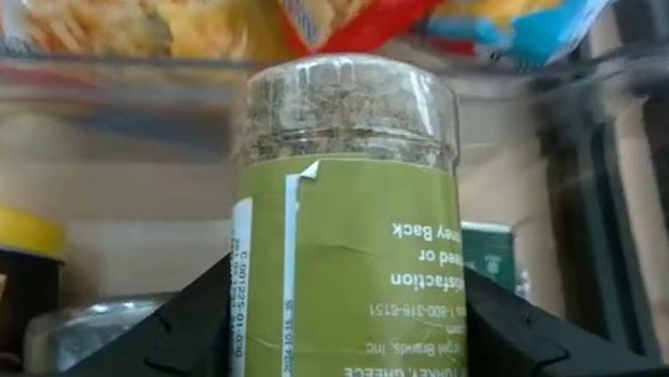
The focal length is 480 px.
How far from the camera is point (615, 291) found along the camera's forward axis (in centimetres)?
19.5

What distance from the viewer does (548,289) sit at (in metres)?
0.203

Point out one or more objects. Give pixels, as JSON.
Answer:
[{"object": "green-labelled clear herb jar", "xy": [341, 250]}]

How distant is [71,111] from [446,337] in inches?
6.22

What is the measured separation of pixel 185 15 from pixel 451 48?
0.073 m

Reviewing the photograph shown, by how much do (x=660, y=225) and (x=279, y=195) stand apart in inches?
8.09

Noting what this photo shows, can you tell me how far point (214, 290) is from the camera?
0.083 metres

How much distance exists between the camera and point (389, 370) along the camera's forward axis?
66 mm

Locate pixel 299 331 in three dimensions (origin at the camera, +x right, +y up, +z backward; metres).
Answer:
(-0.005, -0.020, -0.068)

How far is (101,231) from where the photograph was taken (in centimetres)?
17.6

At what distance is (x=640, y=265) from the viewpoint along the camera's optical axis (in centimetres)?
19.9

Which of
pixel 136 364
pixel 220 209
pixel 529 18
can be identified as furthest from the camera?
pixel 220 209

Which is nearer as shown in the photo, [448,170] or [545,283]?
[448,170]

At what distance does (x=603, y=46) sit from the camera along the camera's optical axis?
24.1 cm

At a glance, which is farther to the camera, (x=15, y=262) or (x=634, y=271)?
(x=634, y=271)

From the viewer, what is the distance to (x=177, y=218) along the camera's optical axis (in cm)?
18.4

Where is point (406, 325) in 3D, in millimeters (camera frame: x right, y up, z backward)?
(10, -19, -69)

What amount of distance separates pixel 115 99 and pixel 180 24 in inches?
1.33
